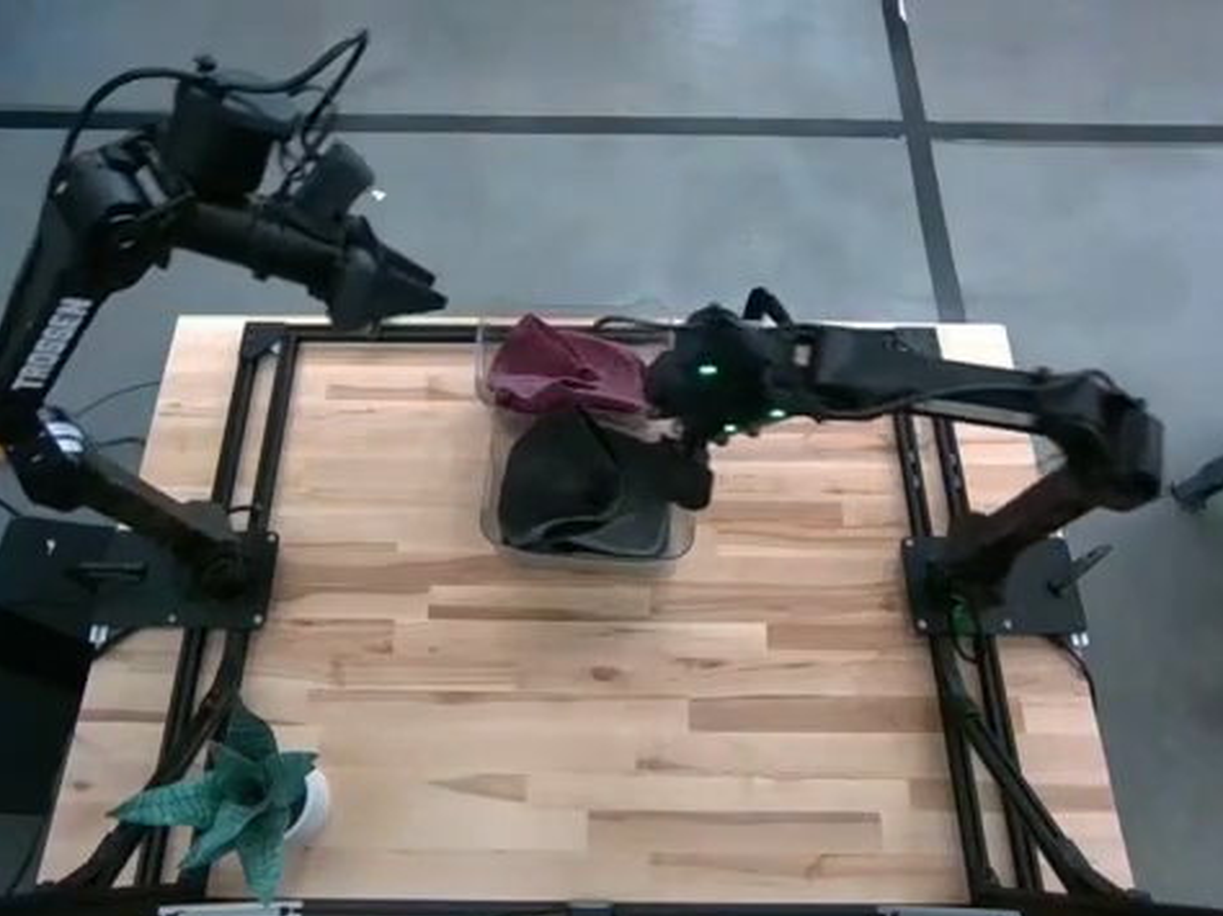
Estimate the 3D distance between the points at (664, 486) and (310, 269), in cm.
36.8
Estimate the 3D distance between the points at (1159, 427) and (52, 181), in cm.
86.3
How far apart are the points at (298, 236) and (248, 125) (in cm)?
9.1
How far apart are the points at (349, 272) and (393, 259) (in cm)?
13.3
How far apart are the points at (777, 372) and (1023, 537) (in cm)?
35.1
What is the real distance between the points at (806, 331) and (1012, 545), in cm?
35.2
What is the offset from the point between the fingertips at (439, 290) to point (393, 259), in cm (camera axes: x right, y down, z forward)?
-3.9, -2.6, 0.1
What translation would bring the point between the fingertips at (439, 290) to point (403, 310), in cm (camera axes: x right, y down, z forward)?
-2.2, 2.5, -4.1
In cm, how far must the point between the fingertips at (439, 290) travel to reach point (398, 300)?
5.6
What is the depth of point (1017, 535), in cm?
83.4
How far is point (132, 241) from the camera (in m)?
0.538
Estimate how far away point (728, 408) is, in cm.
76.7
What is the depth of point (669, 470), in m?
0.780
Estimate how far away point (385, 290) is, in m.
0.640
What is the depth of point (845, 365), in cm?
68.3
